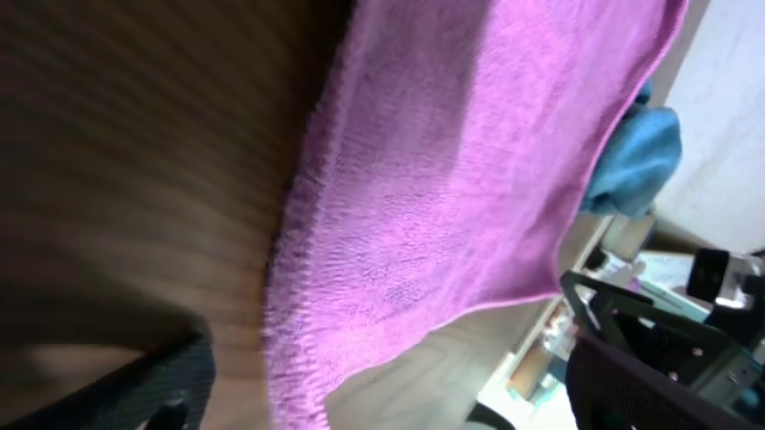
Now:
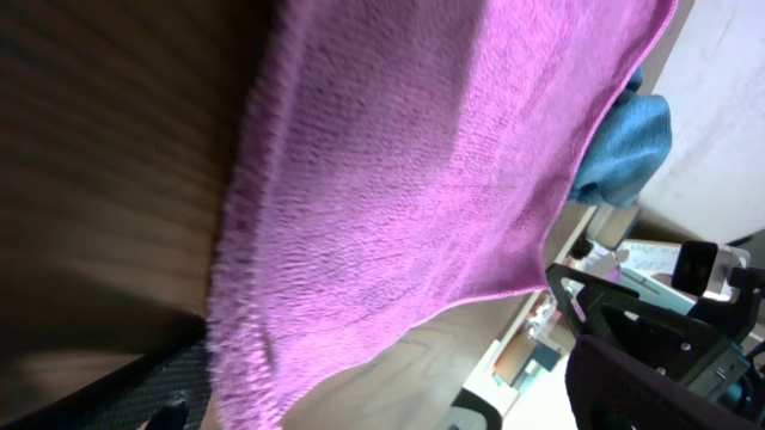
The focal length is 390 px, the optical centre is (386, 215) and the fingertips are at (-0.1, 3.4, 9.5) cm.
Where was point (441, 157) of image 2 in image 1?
[461, 168]
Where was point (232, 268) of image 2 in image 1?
[289, 261]
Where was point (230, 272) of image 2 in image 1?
[286, 265]
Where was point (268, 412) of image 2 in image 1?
[313, 391]
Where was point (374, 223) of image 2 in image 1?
[402, 228]
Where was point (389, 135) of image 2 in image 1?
[417, 149]
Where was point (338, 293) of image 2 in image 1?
[370, 290]
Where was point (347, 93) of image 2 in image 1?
[385, 114]
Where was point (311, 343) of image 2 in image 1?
[344, 338]
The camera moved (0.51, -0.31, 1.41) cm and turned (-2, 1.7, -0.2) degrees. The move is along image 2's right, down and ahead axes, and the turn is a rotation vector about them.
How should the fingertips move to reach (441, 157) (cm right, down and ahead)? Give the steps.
Same point in image 1: (461, 168)
Lens distortion: small
Without the rotation = (461, 168) rotated by (2, -1.7, 0.2) degrees = (450, 155)
Disparity in x = 450 − 441 = 9 px, too small to triangulate
Estimated depth ≈ 14.1 cm
Right of the camera = (x − centre x) × depth ÷ focal length = (441 − 386) × 14.1 ÷ 390 = 2.0 cm
Down from the camera = (y − centre y) × depth ÷ focal length = (157 − 215) × 14.1 ÷ 390 = -2.1 cm
From the fingertips = (right, down, depth) − fingertips = (2.0, -2.1, 14.1) − (-0.1, 3.4, 9.5) = (2.1, -5.5, 4.6) cm
Between the fingers? no
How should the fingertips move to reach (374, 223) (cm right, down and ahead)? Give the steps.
Same point in image 1: (402, 228)
Lens distortion: small
Without the rotation = (402, 228) rotated by (2, -1.7, 0.2) degrees = (390, 214)
Disparity in x = 390 − 374 = 16 px
Pixels from centre = 390 − 386 = 4 px
Depth = (focal length × move right − pixels from centre × move ahead) ÷ disparity = (390 × 0.51 − 4 × 1.41) ÷ 16 = (198.9 − 5.64) ÷ 16 = 193.26 ÷ 16 = 12.1 cm
Right of the camera = (x − centre x) × depth ÷ focal length = (374 − 386) × 12.1 ÷ 390 = -0.4 cm
Down from the camera = (y − centre y) × depth ÷ focal length = (223 − 215) × 12.1 ÷ 390 = 0.2 cm
From the fingertips = (right, down, depth) − fingertips = (-0.4, 0.2, 12.1) − (-0.1, 3.4, 9.5) = (-0.3, -3.2, 2.6) cm
Between the fingers? no
